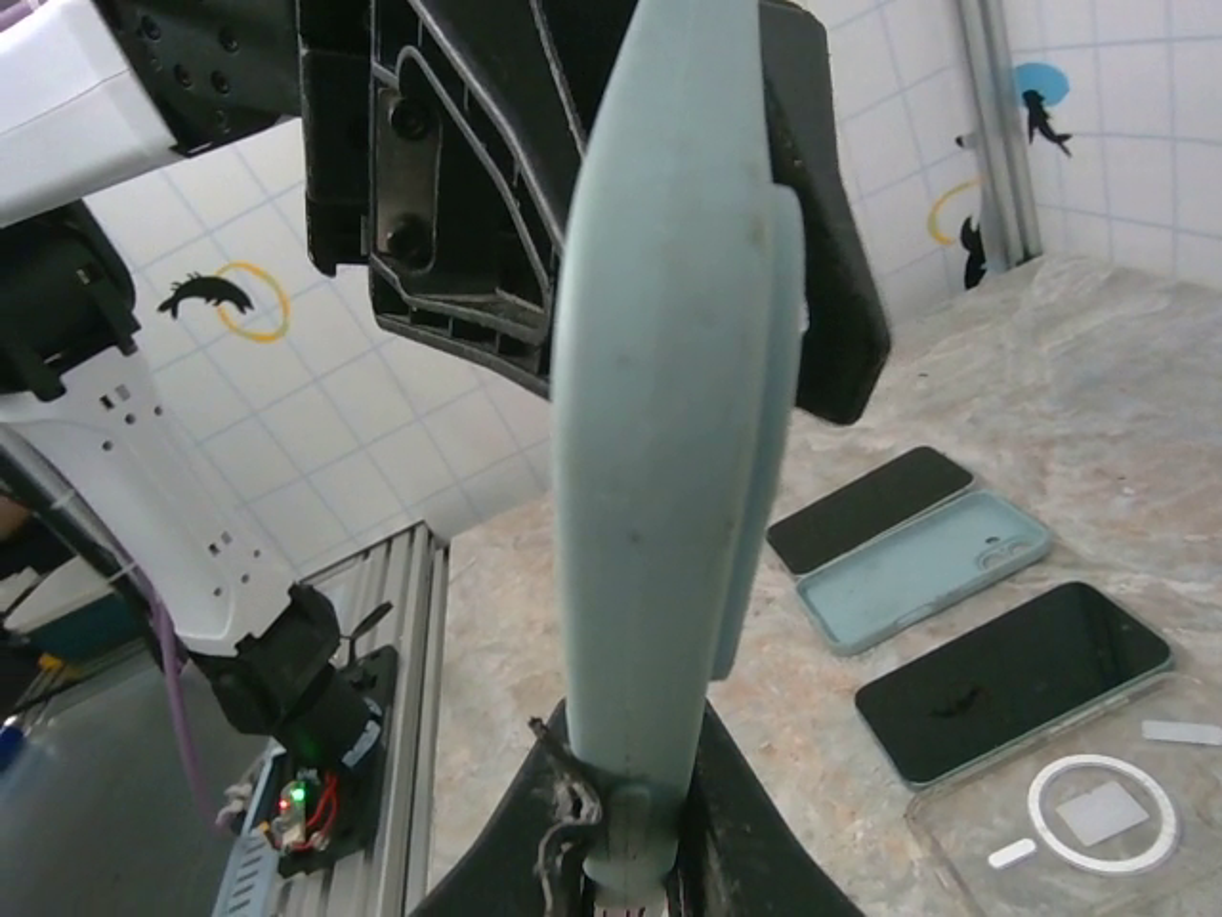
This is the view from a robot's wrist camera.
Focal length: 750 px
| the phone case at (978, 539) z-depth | 0.475 metres |
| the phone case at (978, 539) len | 0.152 metres |
